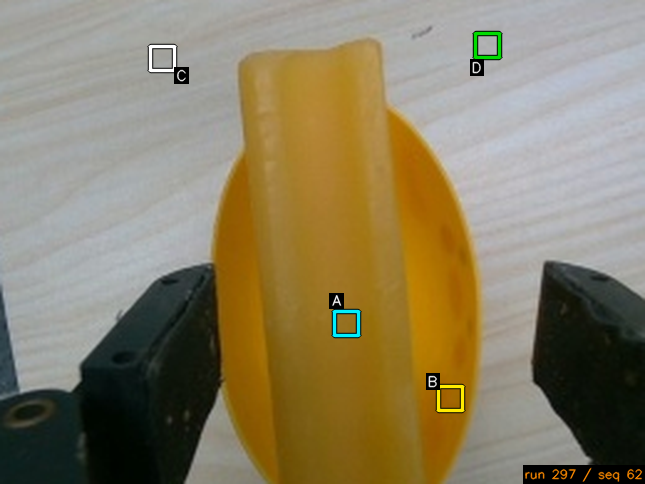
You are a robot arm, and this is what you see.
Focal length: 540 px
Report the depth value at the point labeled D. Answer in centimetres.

It's 22.2 centimeters away.

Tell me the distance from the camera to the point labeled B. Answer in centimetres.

Somewhere near 16.0 centimeters.

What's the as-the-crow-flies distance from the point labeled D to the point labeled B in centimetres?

Looks like 14.5 centimeters.

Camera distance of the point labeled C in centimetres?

Looks like 23.1 centimeters.

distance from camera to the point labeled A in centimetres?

Looks like 10.4 centimeters.

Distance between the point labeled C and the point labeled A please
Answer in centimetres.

The distance is about 17.3 centimeters.

